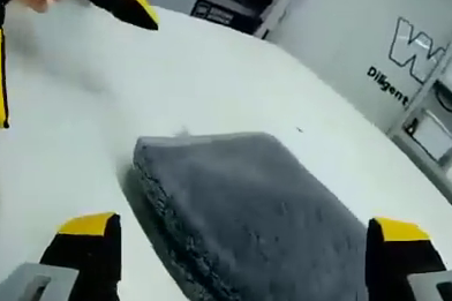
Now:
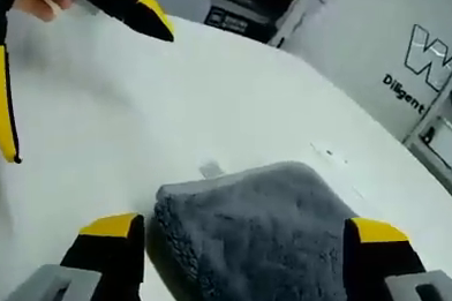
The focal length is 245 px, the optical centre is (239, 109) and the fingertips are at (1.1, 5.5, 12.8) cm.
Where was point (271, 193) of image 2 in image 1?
[239, 156]
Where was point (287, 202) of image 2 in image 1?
[254, 165]
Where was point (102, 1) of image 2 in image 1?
out of view
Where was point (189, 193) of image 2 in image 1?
[164, 146]
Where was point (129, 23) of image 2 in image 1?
[116, 14]
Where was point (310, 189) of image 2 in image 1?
[276, 157]
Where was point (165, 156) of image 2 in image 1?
[144, 123]
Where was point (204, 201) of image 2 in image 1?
[177, 154]
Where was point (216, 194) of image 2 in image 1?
[188, 150]
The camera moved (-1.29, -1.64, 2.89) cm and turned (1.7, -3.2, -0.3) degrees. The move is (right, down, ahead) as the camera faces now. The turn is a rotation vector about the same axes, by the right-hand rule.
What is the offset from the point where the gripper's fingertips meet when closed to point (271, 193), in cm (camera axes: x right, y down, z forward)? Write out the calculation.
Match in image 1: (239, 156)
Lens distortion: too large to triangulate
Depth by eye ≈ 17.4 cm
Right of the camera ≈ 2.4 cm
Down from the camera ≈ 6.2 cm
Offset = (right, down, depth) − fingertips = (2.4, 6.2, 17.4) − (1.1, 5.5, 12.8) = (1.3, 0.7, 4.6) cm
Would the fingertips close on that exact spot? no
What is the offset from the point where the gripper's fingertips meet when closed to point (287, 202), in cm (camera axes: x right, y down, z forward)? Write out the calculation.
Match in image 1: (254, 165)
Lens distortion: too large to triangulate
Depth by eye ≈ 17.4 cm
Right of the camera ≈ 3.7 cm
Down from the camera ≈ 7.1 cm
Offset = (right, down, depth) − fingertips = (3.7, 7.1, 17.4) − (1.1, 5.5, 12.8) = (2.6, 1.6, 4.6) cm
Would the fingertips close on that exact spot? no
